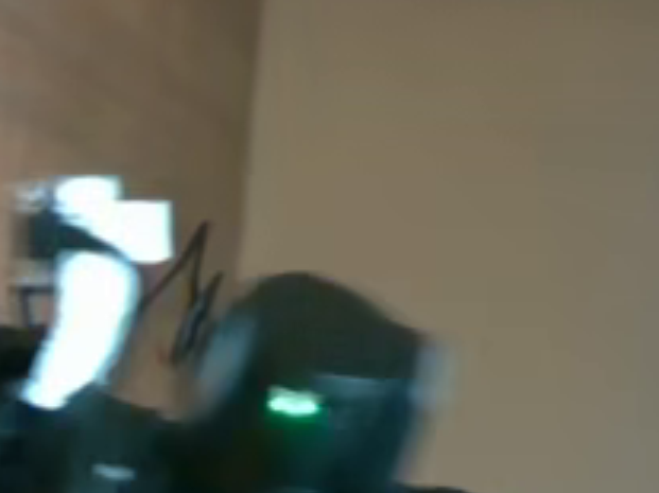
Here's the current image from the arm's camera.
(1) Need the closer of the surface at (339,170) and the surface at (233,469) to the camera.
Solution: The surface at (233,469)
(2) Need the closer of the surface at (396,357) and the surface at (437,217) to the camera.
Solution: The surface at (396,357)
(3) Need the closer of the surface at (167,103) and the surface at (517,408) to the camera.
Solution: The surface at (167,103)
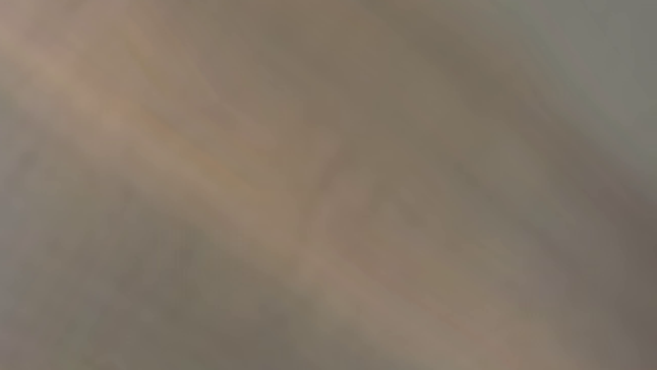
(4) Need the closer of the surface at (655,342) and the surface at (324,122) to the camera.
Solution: The surface at (324,122)
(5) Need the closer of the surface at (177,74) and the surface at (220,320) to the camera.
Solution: The surface at (220,320)
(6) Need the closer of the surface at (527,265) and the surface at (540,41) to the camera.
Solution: The surface at (527,265)
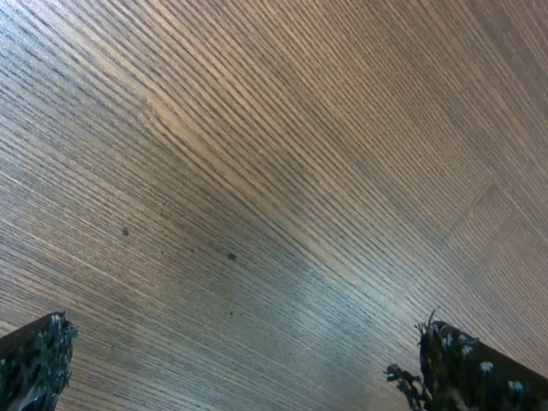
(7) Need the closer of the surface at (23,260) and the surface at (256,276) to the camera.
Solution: The surface at (23,260)
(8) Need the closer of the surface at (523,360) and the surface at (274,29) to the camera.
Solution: The surface at (274,29)
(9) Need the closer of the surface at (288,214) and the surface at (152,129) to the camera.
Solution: The surface at (152,129)
